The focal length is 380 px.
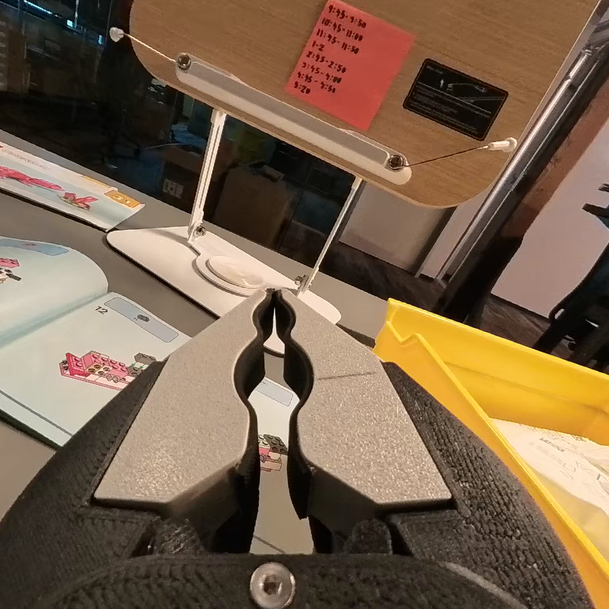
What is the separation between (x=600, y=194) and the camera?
440.7 centimetres

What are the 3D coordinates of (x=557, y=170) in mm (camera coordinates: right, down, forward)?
(1563, -820, 2548)

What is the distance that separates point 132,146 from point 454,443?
433.4 cm

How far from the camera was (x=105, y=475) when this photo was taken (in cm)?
6.4

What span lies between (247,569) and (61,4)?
4802mm

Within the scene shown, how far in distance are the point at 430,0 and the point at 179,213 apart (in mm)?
353

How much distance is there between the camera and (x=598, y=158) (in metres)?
4.31

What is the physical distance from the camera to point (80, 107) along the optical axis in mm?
3709

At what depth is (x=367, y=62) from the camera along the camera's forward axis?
0.32 m

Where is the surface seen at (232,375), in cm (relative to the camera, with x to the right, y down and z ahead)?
(-1.8, 1.8, 9.0)

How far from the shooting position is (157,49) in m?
0.33

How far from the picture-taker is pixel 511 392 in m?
0.26

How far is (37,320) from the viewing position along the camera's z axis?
21.2cm

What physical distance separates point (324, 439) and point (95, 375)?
17.7 cm

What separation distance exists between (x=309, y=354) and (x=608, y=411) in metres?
0.29

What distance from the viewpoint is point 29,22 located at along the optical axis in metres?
3.09

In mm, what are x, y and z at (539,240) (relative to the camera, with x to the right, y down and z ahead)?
(2597, -685, 4508)
